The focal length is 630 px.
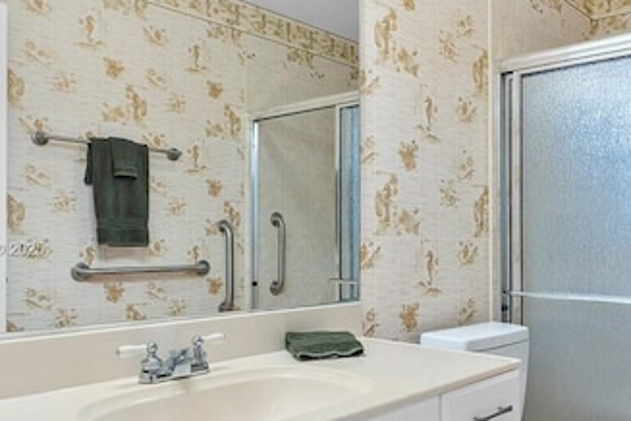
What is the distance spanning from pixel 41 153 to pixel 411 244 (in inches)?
41.2

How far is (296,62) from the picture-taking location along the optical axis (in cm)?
172

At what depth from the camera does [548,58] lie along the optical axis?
2.14 m

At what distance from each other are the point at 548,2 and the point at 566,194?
0.98m

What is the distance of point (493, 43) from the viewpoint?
7.55ft

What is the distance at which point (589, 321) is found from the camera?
6.61ft

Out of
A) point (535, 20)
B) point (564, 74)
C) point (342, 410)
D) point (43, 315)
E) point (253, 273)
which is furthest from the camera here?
point (535, 20)

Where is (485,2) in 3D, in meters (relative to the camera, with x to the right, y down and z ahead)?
(0.63, -0.76, 2.28)

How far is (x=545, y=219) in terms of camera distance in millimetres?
2169

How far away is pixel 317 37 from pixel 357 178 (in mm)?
398

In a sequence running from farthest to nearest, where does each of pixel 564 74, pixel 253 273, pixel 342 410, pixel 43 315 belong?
pixel 564 74
pixel 253 273
pixel 43 315
pixel 342 410

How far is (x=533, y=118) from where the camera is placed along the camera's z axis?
2.23 m

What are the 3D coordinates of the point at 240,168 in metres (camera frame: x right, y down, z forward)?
(-0.17, -0.10, 1.58)

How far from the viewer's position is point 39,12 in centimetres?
131

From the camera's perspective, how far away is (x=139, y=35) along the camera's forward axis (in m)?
1.44

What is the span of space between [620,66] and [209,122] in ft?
4.41

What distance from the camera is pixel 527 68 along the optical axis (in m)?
2.22

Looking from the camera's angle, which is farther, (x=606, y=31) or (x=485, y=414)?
(x=606, y=31)

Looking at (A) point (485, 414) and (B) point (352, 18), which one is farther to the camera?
(B) point (352, 18)

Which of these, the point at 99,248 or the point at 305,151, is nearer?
the point at 99,248

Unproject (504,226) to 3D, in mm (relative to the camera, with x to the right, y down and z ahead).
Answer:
(709, 60, 2260)

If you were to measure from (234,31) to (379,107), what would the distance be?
47 centimetres

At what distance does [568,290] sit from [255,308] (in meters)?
1.14
